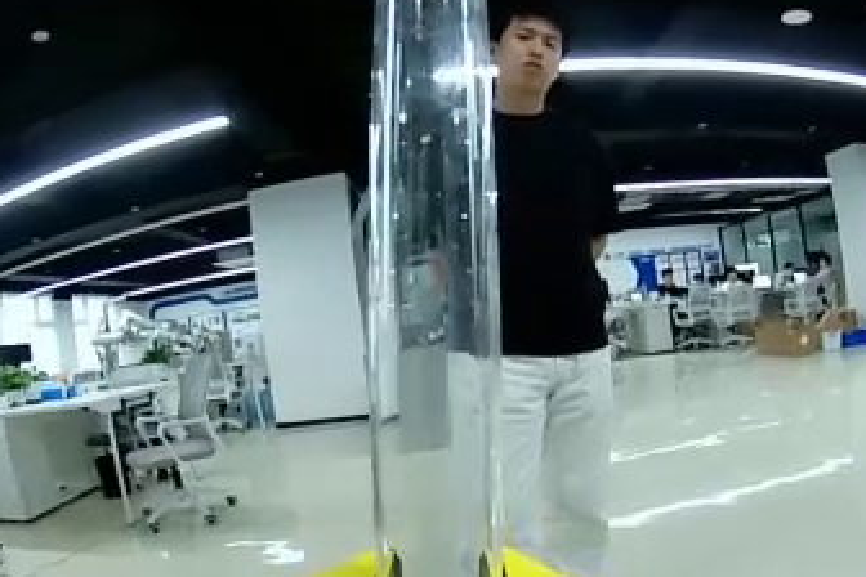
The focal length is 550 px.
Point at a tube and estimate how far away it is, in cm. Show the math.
Pixel: (434, 271)
Opposite edges: (366, 316), (498, 314)
Apparent span = √((498 - 366)² + (316 - 314)²) = 132 px
True span ≈ 2.1 cm
Distance = focal length × true span / apparent span = 550 × 2.1 / 132 = 8.8 cm
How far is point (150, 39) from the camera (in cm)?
239.1
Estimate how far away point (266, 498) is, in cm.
299.8
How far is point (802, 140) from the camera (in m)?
4.861
